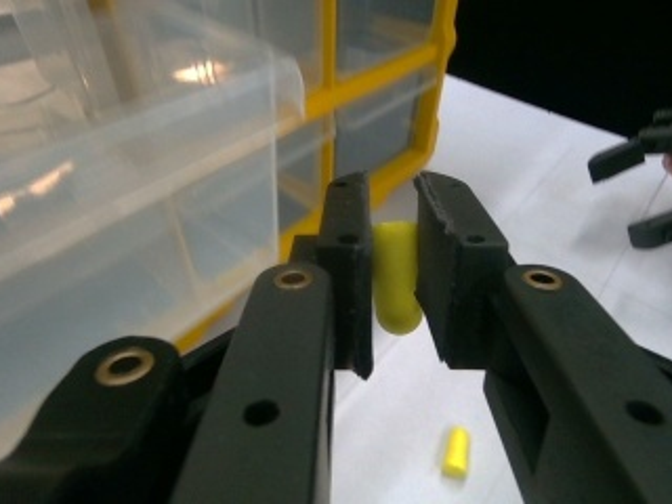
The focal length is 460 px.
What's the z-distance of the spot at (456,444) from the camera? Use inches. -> 9.2 in
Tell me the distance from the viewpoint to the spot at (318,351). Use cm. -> 6.3 cm
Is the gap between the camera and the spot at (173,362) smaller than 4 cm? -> no
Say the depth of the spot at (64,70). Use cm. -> 17.6 cm
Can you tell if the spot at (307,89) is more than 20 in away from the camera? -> no
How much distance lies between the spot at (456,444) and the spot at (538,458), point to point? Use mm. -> 182 mm
